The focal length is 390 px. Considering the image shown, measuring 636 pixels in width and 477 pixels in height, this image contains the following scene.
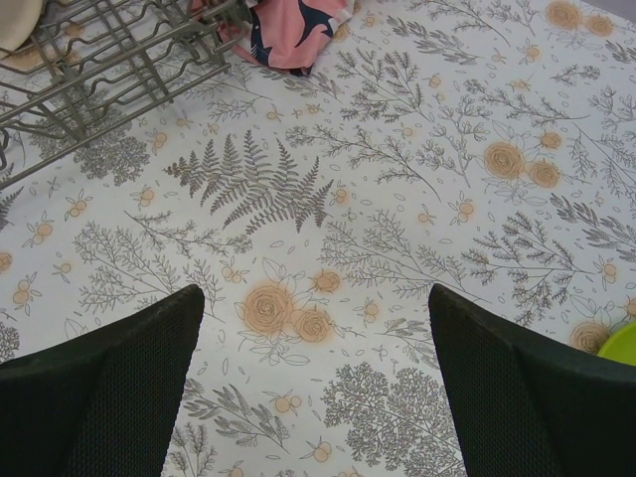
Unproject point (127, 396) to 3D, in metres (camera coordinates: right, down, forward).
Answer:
(-0.044, 0.036, 0.090)

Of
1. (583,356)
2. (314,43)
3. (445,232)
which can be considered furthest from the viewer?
(314,43)

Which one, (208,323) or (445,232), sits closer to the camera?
(208,323)

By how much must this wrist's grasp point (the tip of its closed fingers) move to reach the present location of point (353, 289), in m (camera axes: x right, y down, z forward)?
(0.032, 0.021, 0.189)

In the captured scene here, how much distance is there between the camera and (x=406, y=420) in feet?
1.018

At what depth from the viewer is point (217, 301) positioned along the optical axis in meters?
0.332

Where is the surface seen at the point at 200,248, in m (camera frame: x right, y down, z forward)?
(-0.104, 0.005, 0.345)

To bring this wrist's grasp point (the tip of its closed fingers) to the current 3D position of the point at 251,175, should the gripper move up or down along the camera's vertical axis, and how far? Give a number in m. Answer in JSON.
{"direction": "up", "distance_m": 0.082}

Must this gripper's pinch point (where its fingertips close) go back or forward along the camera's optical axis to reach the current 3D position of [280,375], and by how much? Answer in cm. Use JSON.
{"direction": "forward", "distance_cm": 16.8}

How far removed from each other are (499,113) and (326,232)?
0.710 feet

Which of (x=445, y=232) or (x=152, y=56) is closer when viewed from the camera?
(x=445, y=232)

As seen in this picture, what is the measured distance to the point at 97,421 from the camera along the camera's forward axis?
78 mm

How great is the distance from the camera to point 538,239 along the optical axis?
0.355 metres

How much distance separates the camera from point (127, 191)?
358 millimetres

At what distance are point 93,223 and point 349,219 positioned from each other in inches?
9.07

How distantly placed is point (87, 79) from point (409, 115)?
0.308m

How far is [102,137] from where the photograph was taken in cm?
37.2

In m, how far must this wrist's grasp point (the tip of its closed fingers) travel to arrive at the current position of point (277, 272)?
0.195

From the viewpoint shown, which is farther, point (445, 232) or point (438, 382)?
point (445, 232)

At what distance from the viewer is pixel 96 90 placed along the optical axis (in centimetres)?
38.5

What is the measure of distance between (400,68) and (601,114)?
210 millimetres

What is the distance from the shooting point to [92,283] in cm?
33.4

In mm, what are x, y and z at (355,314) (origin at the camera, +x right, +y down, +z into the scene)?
(31, 61, 332)

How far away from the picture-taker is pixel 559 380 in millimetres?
67

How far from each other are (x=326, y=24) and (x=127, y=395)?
395mm

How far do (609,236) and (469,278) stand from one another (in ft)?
0.468

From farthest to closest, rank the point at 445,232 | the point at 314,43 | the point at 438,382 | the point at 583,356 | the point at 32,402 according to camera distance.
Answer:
the point at 314,43
the point at 445,232
the point at 438,382
the point at 583,356
the point at 32,402
